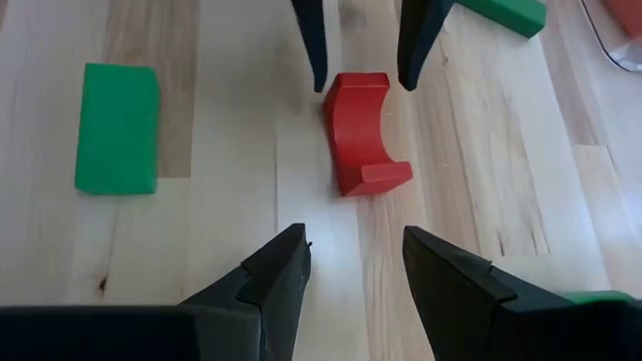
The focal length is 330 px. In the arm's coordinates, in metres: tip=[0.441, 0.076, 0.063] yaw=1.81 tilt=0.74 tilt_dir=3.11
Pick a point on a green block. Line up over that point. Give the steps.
Green block: at (121, 93)
Where the gripper would land: (317, 259)
Gap right in the picture ≈ -0.100 m
Gap up in the picture ≈ 0.072 m
Picture right, in the arm's axes = (cos(yaw), sin(yaw)) = (cos(1.81), sin(1.81)) = (-0.237, 0.972)
Picture up, in the arm's axes = (-sin(yaw), cos(yaw)) = (-0.972, -0.237)
Move = gap right * picture right + gap up * picture up = -0.100 * (-0.237, 0.972) + 0.072 * (-0.972, -0.237) = (-0.046, -0.114) m
Goal = tip + move = (0.441, 0.076) + (-0.046, -0.114) = (0.395, -0.038) m
Distance to move = sqrt((-0.046)^2 + (-0.114)^2) = 0.123 m
Lined up already (within 0.02 m)? 0.123 >= 0.02, so no
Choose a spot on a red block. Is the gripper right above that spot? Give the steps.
Red block: at (371, 174)
Where the gripper would land: (317, 259)
Gap right in the picture ≈ 0.020 m
Gap up in the picture ≈ 0.038 m
Picture right, in the arm's axes = (cos(yaw), sin(yaw)) = (cos(1.81), sin(1.81)) = (-0.237, 0.972)
Picture up, in the arm's axes = (-sin(yaw), cos(yaw)) = (-0.972, -0.237)
Move = gap right * picture right + gap up * picture up = 0.020 * (-0.237, 0.972) + 0.038 * (-0.972, -0.237) = (-0.042, 0.010) m
Goal = tip + move = (0.441, 0.076) + (-0.042, 0.010) = (0.399, 0.086) m
Distance to move = sqrt((-0.042)^2 + 0.010^2) = 0.043 m
Lined up (within 0.02 m)? 0.043 >= 0.02, so no
